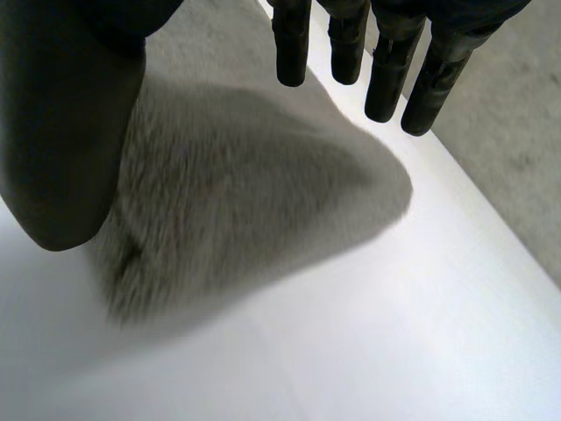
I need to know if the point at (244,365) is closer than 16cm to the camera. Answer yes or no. no
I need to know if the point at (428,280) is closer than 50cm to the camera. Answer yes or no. yes
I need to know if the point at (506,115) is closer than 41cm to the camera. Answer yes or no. no
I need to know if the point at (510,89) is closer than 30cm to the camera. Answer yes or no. no
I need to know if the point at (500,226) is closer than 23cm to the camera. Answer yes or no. no
